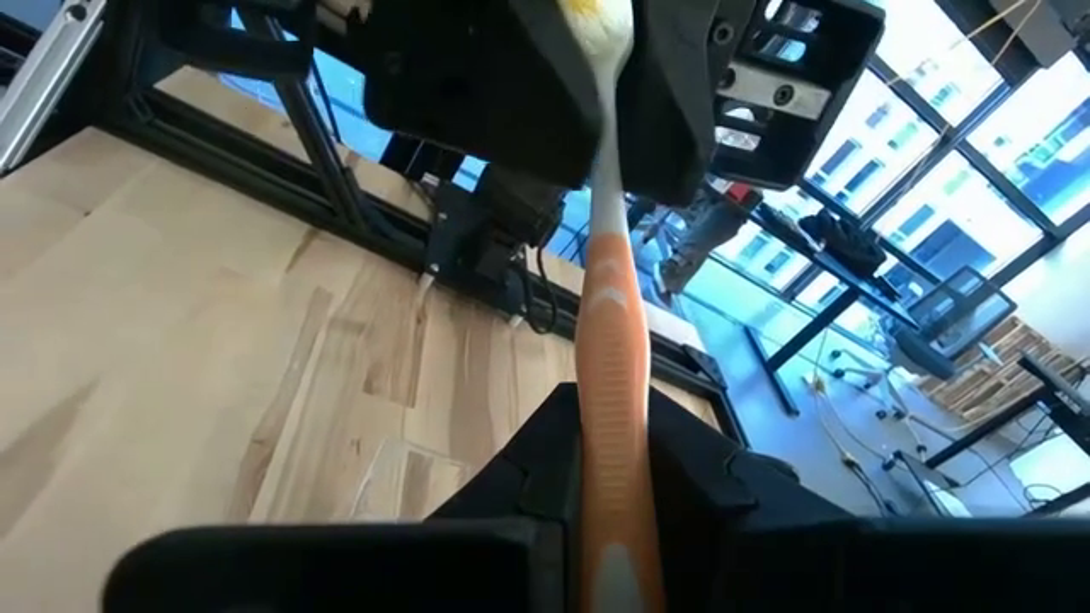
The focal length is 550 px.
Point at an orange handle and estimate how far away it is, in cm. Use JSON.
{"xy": [622, 567], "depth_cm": 7.6}
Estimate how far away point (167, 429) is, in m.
0.320
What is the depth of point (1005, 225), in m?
3.640
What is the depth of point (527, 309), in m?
0.607
